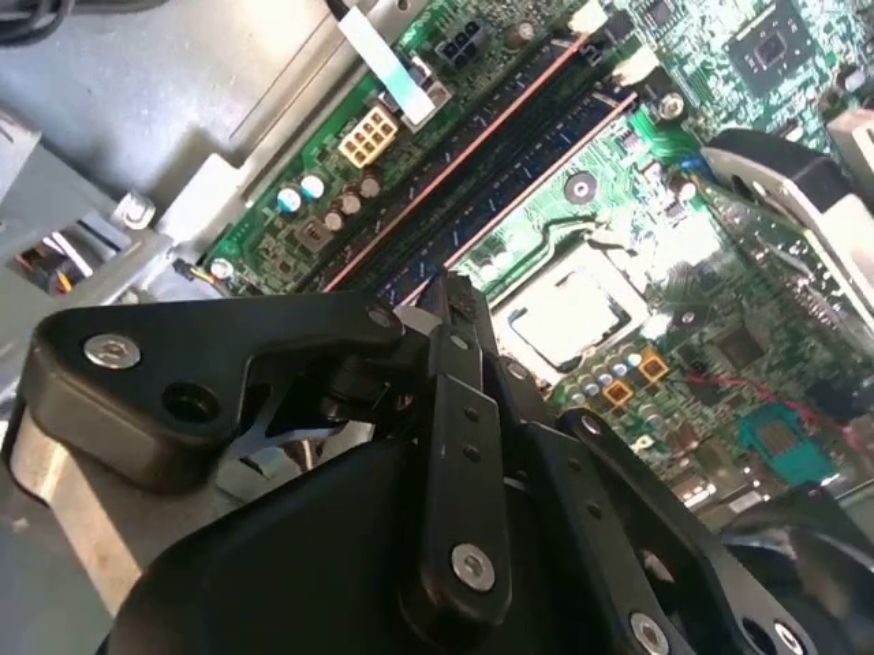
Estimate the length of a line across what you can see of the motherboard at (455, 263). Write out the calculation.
True size ≈ 20.5 cm
Edge pixels: (204, 263), (832, 263)
Size in the image = 832 − 204 = 628 px
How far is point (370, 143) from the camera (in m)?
0.18
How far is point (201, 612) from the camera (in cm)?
5.1
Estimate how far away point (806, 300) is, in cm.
17.9
